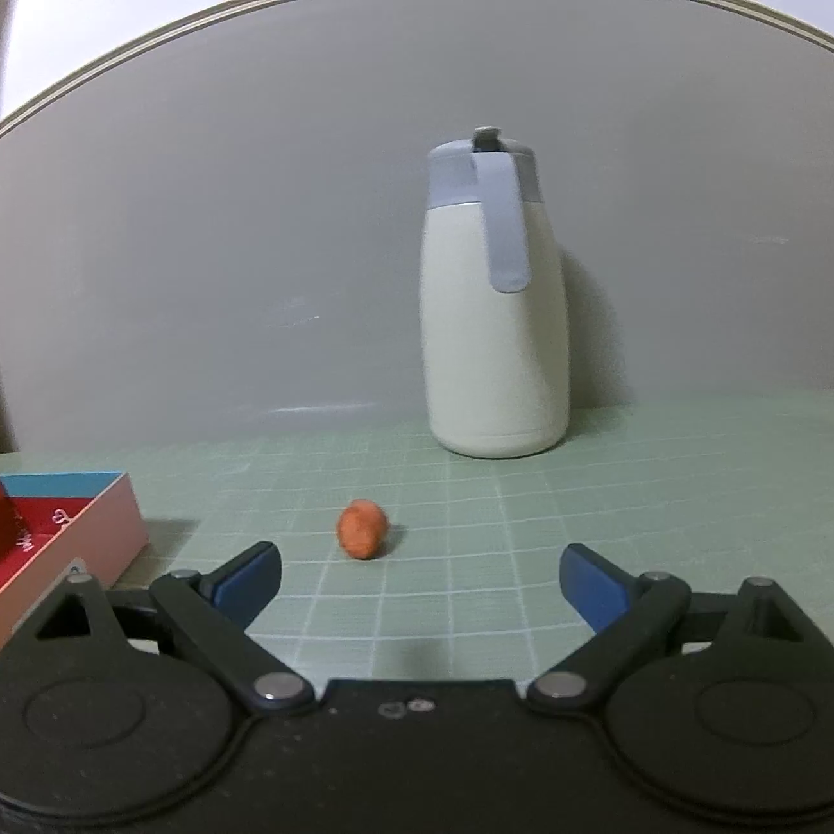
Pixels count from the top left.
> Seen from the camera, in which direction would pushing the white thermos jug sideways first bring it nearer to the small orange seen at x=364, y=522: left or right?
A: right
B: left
B
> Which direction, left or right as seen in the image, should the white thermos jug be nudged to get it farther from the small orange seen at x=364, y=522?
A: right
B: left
A
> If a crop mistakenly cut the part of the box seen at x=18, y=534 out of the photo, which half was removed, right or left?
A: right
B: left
B
